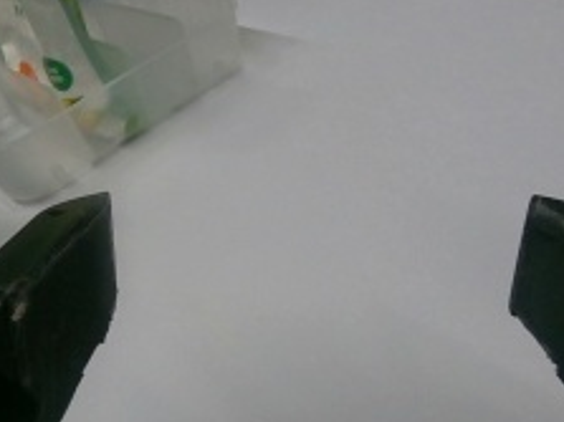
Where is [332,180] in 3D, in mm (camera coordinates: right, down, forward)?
(30, -18, 329)

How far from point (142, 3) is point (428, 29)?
25.2cm

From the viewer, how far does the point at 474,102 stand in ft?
1.192

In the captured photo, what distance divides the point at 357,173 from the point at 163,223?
4.72 inches

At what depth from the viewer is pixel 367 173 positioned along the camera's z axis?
1.078 feet

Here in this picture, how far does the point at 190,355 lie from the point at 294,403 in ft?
0.182

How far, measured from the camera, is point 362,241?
288 millimetres

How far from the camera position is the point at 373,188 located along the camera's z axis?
0.318 meters

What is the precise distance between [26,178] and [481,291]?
0.277m

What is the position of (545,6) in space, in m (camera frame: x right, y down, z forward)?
(0.209, -0.163, 0.442)

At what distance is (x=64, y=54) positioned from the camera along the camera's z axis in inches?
13.91

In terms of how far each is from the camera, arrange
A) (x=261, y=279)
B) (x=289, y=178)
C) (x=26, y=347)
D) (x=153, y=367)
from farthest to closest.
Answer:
1. (x=289, y=178)
2. (x=261, y=279)
3. (x=153, y=367)
4. (x=26, y=347)

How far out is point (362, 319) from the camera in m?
0.252

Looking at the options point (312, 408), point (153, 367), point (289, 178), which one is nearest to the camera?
point (312, 408)

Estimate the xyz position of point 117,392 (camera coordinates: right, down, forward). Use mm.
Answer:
(-74, 82, 245)

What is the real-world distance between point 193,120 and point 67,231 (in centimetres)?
33.9

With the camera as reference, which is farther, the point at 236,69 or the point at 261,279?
the point at 236,69

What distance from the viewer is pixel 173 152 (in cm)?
38.0

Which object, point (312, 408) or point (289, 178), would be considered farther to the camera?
point (289, 178)

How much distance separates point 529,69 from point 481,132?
0.262ft

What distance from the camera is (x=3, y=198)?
14.73 inches

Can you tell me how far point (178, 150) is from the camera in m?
0.381

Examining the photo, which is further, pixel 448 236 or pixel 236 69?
pixel 236 69
